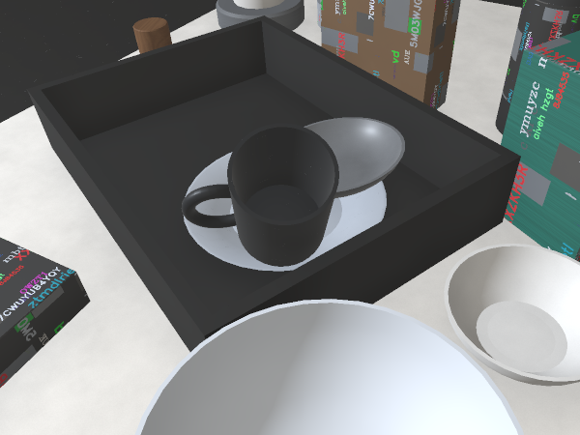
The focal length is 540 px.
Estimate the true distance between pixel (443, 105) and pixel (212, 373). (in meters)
Close to 0.47 m.
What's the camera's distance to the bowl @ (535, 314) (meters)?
About 0.41 m.
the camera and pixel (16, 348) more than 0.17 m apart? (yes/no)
yes
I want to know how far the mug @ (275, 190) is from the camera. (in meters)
That's 0.46 m.
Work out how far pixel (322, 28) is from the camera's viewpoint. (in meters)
Looks like 0.65 m.
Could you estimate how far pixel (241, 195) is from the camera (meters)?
Pixel (241, 195) sits about 0.43 m away.
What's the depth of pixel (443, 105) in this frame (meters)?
Estimated at 0.66 m.
